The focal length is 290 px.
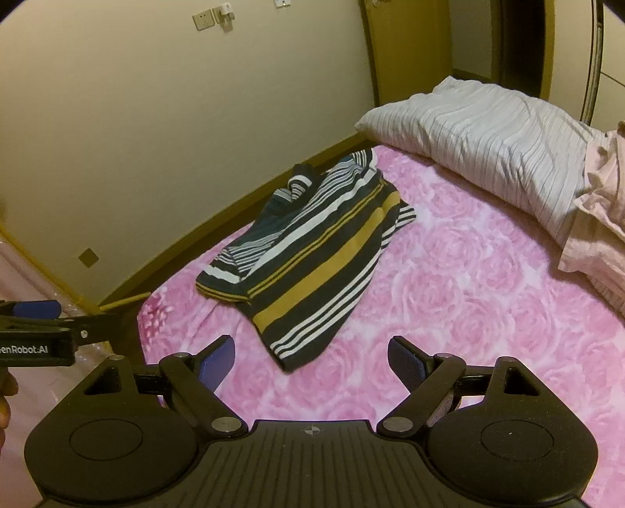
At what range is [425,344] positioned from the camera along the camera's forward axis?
0.486m

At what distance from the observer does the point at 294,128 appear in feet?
5.215

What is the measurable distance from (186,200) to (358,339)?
1.246m

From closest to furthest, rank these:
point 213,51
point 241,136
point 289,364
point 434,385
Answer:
point 434,385, point 289,364, point 213,51, point 241,136

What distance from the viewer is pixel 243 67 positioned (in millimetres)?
1177

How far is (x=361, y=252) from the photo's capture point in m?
0.588

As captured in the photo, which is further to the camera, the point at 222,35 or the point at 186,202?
the point at 186,202

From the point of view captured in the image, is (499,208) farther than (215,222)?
No

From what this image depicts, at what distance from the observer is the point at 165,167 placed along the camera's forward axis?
48.86 inches

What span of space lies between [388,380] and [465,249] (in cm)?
34.3

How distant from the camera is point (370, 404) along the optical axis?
438 millimetres

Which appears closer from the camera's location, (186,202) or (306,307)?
(306,307)

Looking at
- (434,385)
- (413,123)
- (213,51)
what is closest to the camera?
(434,385)

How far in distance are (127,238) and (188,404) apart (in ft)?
4.989

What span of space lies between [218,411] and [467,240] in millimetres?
676

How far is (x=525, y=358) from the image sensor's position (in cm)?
41.9

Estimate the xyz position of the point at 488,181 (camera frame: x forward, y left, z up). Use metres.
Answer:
(0.635, -0.480, 0.228)

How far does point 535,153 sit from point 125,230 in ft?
5.443

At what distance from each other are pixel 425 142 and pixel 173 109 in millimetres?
1071

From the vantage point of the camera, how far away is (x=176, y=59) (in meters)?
0.955

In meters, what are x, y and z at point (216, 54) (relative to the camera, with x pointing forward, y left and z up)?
(1.052, 0.404, 0.997)

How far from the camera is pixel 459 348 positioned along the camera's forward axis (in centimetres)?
46.8

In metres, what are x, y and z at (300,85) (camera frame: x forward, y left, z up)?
(1.433, 0.017, 1.041)
